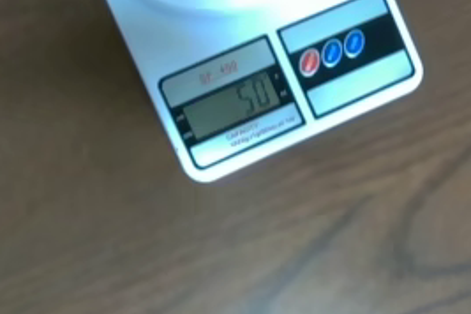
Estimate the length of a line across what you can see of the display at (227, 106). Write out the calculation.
True span ≈ 5.1 cm
Opposite edges: (190, 123), (274, 87)
Span in pixels = √((274 - 190)² + (123 - 87)²) = 91 px
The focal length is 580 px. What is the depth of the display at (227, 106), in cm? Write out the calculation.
Depth = focal length · true span / span in pixels = 580 · 5.1 / 91 = 32.5 cm
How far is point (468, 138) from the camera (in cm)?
35.3
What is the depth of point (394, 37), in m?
0.334
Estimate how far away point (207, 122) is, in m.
0.318
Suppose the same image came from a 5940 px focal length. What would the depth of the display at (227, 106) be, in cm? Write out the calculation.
Depth = focal length · true span / span in pixels = 5940 · 5.1 / 91 = 332.9 cm
